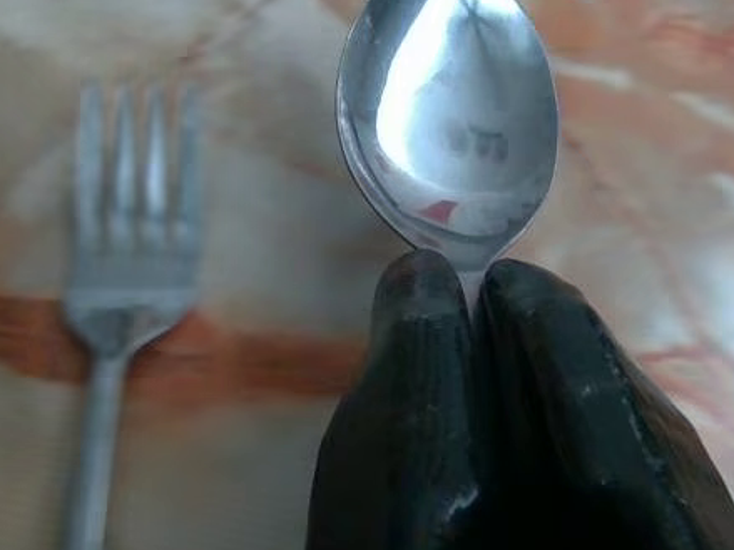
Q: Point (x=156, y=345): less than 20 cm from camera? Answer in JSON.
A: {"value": true}
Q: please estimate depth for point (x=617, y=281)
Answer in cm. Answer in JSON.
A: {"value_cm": 12.8}
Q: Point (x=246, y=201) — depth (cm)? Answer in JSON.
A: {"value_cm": 12.9}
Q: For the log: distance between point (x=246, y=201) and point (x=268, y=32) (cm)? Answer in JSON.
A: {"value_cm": 5.2}
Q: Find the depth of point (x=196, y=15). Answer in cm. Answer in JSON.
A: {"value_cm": 15.9}
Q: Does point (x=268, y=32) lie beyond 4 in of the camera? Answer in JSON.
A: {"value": true}
